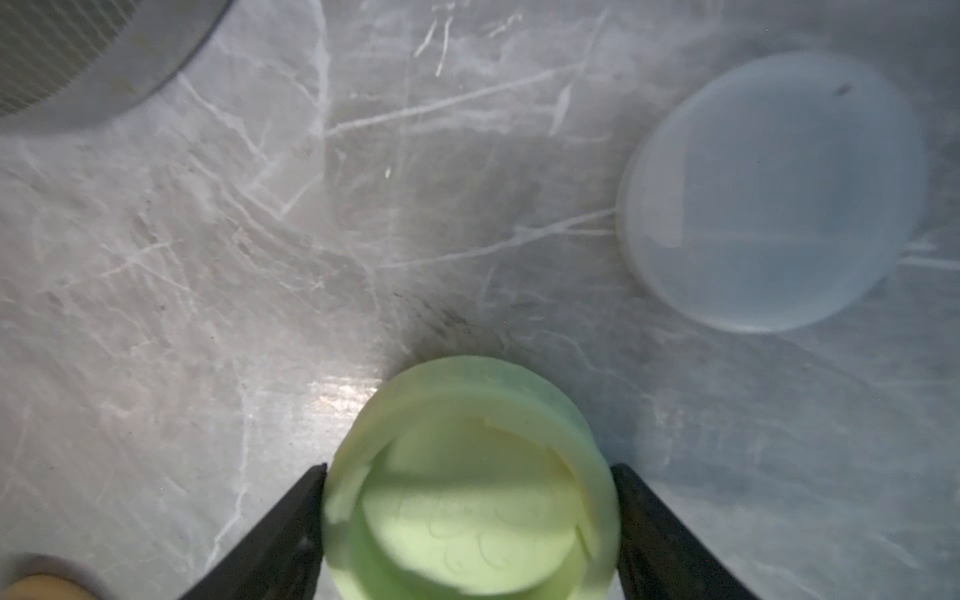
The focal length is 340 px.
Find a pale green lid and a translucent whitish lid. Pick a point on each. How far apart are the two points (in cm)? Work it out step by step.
Pale green lid: at (470, 499), depth ≈ 8.6 cm
Translucent whitish lid: at (774, 191), depth ≈ 8.2 cm
Difference in the image plane ≈ 10.4 cm
Depth difference = 8.6 - 8.2 = 0.4 cm
Distance = √(difference in the image plane² + depth difference²) = √(10.4² + 0.4²) = 10.4 cm
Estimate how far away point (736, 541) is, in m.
0.104
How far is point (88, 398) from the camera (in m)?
0.131
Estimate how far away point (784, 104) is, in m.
0.078
